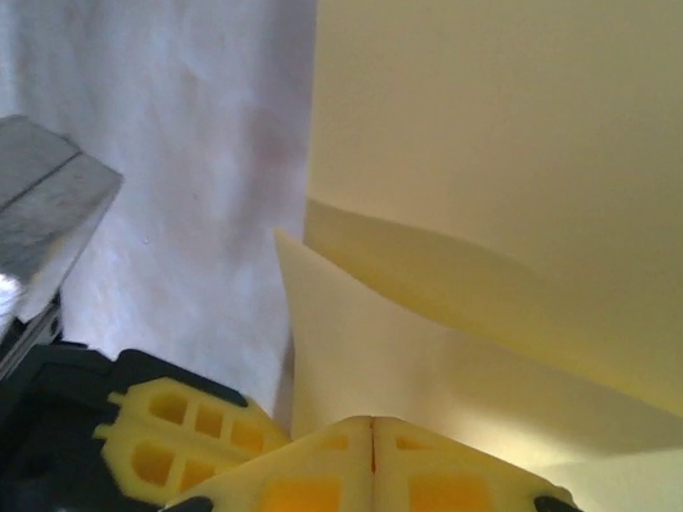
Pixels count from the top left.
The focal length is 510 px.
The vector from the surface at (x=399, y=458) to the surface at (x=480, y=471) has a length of 1 cm.
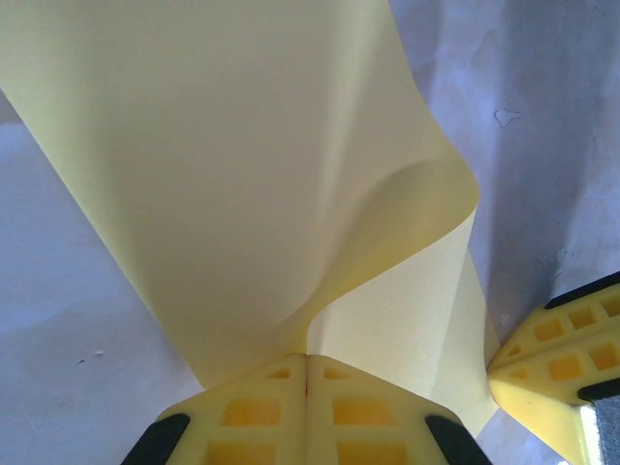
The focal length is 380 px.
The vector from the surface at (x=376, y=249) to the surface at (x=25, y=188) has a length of 9 cm.
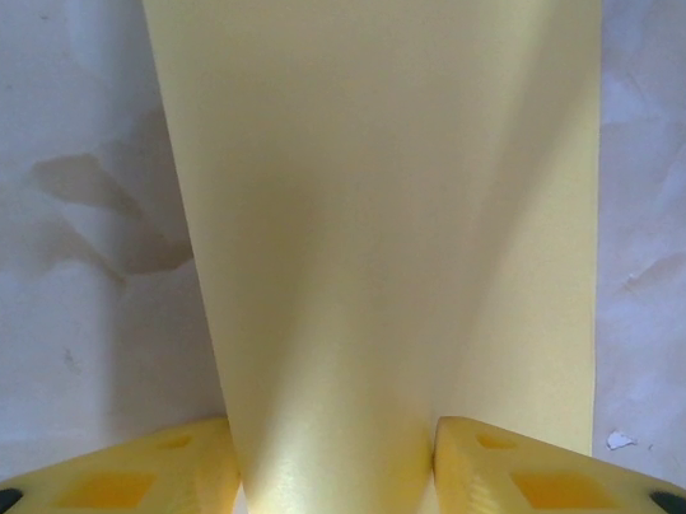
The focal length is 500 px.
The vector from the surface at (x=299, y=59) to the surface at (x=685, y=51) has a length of 9 cm.
